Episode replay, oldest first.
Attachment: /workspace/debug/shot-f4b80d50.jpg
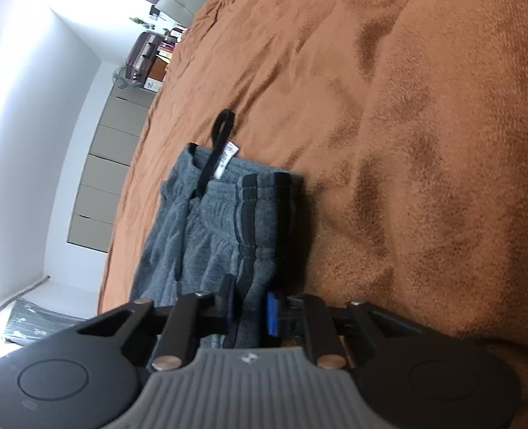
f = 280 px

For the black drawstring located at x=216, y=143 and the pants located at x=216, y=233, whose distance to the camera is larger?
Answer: The black drawstring
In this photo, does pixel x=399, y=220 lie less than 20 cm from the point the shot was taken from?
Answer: Yep
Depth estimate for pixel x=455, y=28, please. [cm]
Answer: Approx. 7.7 cm
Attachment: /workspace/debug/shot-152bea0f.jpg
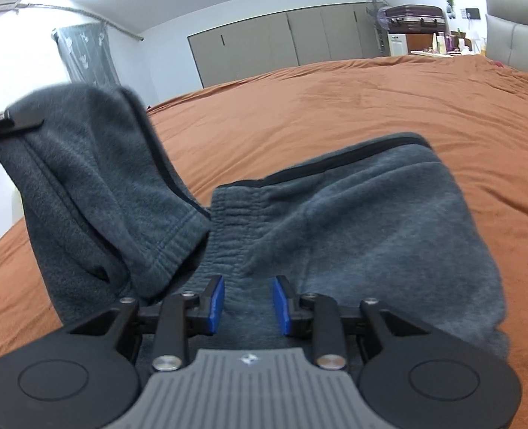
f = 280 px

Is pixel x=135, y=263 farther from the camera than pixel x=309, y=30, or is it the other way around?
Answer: Pixel x=309, y=30
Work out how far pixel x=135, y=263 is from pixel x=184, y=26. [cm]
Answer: Approx. 339.4 cm
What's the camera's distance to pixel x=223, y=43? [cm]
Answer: Approx. 267.5 cm
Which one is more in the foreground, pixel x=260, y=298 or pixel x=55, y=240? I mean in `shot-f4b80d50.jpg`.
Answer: Pixel x=260, y=298
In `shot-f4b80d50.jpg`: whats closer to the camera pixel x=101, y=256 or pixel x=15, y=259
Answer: Pixel x=15, y=259
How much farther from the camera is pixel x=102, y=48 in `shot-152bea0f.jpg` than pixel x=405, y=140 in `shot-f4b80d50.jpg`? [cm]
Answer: 205.4 cm
